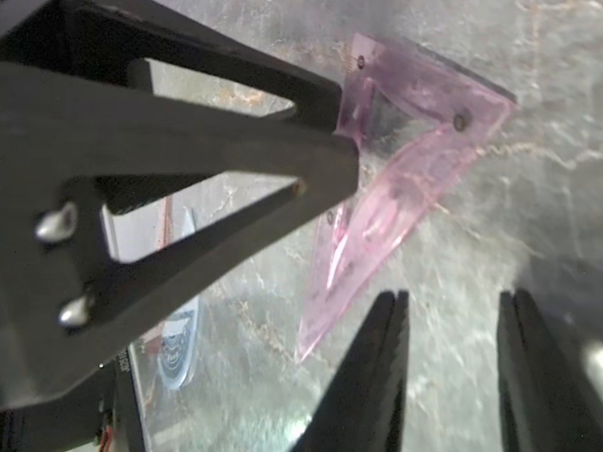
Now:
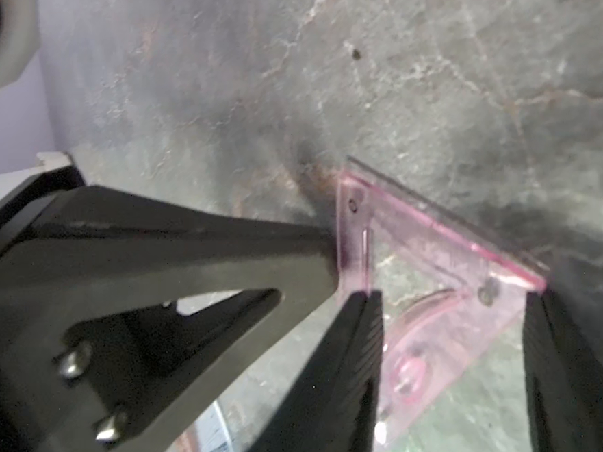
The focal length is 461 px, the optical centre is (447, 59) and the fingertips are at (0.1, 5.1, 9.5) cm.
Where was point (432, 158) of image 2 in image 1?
[451, 49]
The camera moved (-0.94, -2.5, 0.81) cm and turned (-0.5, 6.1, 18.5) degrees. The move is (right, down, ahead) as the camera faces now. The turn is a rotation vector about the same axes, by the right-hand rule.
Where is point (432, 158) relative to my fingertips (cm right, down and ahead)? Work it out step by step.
Same point in image 1: (451, 49)
Lens distortion: small
Corrected for the turn = (451, 49) rotated by (0.5, -6.1, -18.5) degrees = (399, 52)
Shift in y = 52 − 158 = -106 px
Pixels from centre = 52 − 59 = -7 px
Depth = (focal length × move down − pixels from centre × move ahead) / shift = (461 × (-2.5) − (-7) × 0.81) / (-106) = (-1152.5 − (-5.67)) / (-106) = -1146.83 / (-106) = 10.8 cm
Right of the camera = (x − centre x) × depth / focal length = (432 − 447) × 10.8 / 461 = -0.4 cm
Down from the camera = (y − centre y) × depth / focal length = (158 − 59) × 10.8 / 461 = 2.3 cm
From the fingertips = (right, down, depth) − fingertips = (-0.4, 2.3, 10.8) − (0.1, 5.1, 9.5) = (-0.5, -2.8, 1.3) cm
Between the fingers? no
